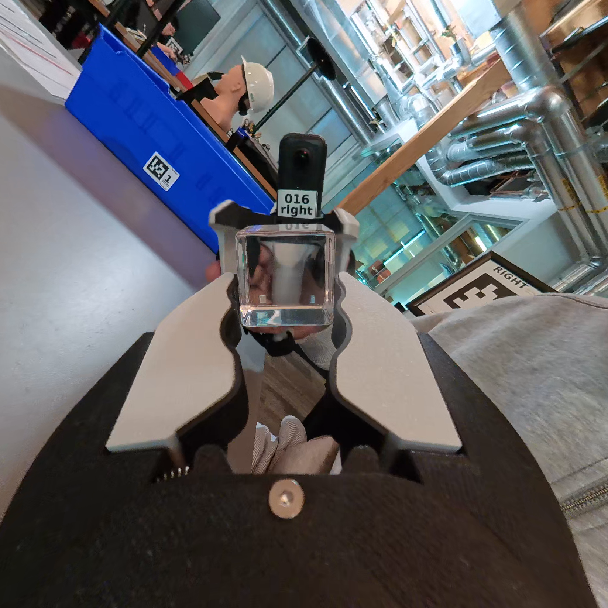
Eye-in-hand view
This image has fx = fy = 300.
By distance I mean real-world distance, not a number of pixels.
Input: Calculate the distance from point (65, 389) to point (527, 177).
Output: Around 3.885 m.
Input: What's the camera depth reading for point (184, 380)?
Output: 0.075 m.
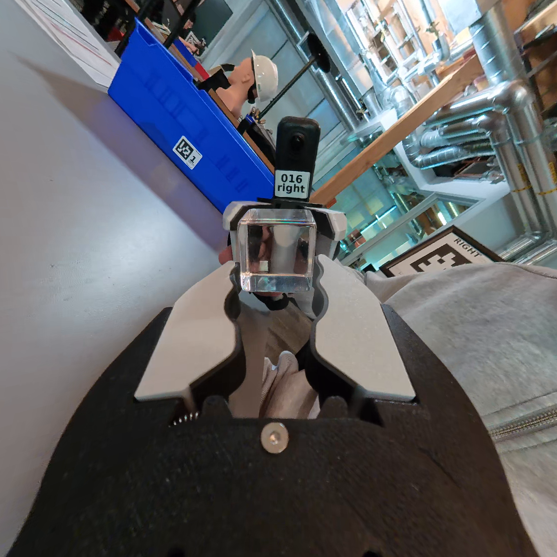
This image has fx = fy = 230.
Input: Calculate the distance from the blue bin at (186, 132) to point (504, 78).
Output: Around 2.965 m.
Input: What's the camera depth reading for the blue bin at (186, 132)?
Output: 0.362 m.
